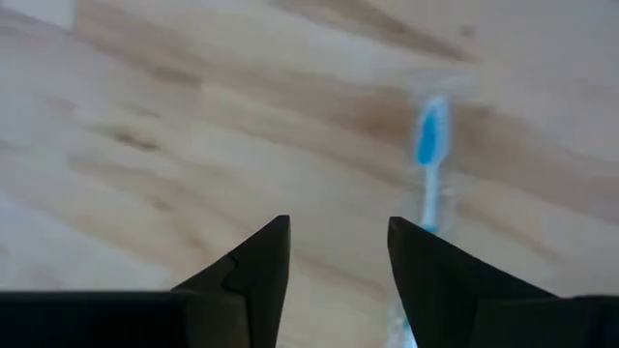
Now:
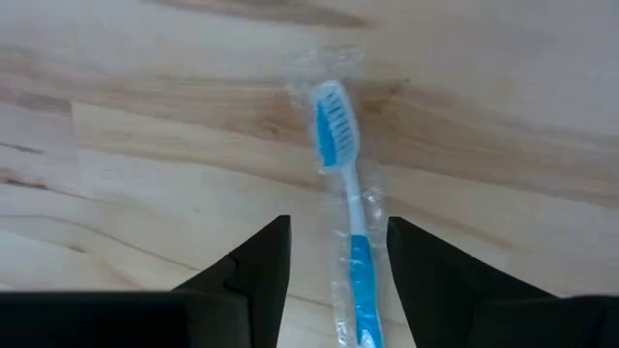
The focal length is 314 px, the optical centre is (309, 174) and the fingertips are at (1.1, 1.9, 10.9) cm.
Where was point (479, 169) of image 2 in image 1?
[541, 187]
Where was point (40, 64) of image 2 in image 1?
[185, 46]
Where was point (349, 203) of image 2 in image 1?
[425, 198]
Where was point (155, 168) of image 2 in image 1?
[259, 147]
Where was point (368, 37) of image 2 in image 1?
[472, 69]
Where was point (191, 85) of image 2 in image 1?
[312, 83]
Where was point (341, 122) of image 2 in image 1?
[440, 130]
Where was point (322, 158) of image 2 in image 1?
[419, 155]
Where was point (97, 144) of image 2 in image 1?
[213, 118]
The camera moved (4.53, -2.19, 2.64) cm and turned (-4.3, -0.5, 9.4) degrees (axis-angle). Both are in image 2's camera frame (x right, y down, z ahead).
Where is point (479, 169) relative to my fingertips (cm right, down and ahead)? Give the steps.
In image 1: (541, 187)
Lens distortion: small
Without the rotation = (541, 187) rotated by (4.3, 0.5, -9.4) degrees = (543, 125)
Parallax in x = 543 - 479 = 64 px
Pixels from centre = 543 - 309 = 234 px
Depth = (focal length × move right - pixels from centre × move ahead) / parallax = (314 × 4.53 - 234 × 2.64) / 64 = (1422.42 - 617.76) / 64 = 804.66 / 64 = 12.6 cm
Right of the camera = (x - centre x) × depth / focal length = (479 - 309) × 12.6 / 314 = 6.8 cm
Down from the camera = (y - centre y) × depth / focal length = (169 - 174) × 12.6 / 314 = -0.2 cm
Offset = (right, down, depth) - fingertips = (6.8, -0.2, 12.6) - (1.1, 1.9, 10.9) = (5.7, -2.1, 1.7) cm
Between the fingers? no
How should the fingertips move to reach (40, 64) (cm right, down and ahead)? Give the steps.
In image 1: (185, 46)
Lens distortion: small
Without the rotation = (185, 46) rotated by (4.3, 0.5, -9.4) degrees = (163, 41)
Parallax in x = 163 - 40 = 123 px
Pixels from centre = 163 - 309 = -146 px
Depth = (focal length × move right - pixels from centre × move ahead) / parallax = (314 × 4.53 - (-146) × 2.64) / 123 = (1422.42 - (-385.44)) / 123 = 1807.86 / 123 = 14.7 cm
Right of the camera ≈ -12.8 cm
Down from the camera ≈ -5.2 cm
Offset = (right, down, depth) - fingertips = (-12.8, -5.2, 14.7) - (1.1, 1.9, 10.9) = (-13.9, -7.1, 3.8) cm
Between the fingers? no
